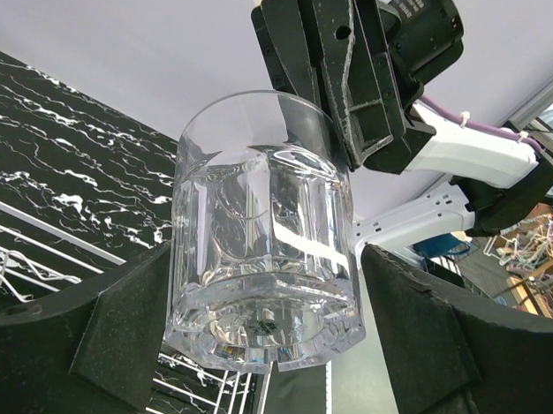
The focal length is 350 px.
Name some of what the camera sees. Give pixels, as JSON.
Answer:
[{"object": "glass", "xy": [266, 312]}]

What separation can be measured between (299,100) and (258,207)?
6.1cm

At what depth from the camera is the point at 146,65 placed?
0.686 metres

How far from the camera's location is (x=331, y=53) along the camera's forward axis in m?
0.171

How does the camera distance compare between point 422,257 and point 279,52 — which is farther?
point 422,257

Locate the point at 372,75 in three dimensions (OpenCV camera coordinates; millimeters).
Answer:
(54, -74, 193)

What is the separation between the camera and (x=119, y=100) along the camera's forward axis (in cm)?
71.5

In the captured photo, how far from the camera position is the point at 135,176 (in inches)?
24.33

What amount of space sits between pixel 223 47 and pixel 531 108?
0.601 metres

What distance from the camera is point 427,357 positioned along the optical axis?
9.0cm

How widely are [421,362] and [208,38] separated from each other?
2.219 ft

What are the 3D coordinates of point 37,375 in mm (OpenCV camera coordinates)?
(-44, 31, 62)

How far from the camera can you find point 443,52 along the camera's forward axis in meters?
0.269

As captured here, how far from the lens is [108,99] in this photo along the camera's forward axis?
70.6cm

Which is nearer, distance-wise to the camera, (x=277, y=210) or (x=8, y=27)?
(x=277, y=210)

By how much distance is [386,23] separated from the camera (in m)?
0.255

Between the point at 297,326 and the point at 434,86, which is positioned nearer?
the point at 297,326

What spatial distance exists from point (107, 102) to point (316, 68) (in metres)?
0.654
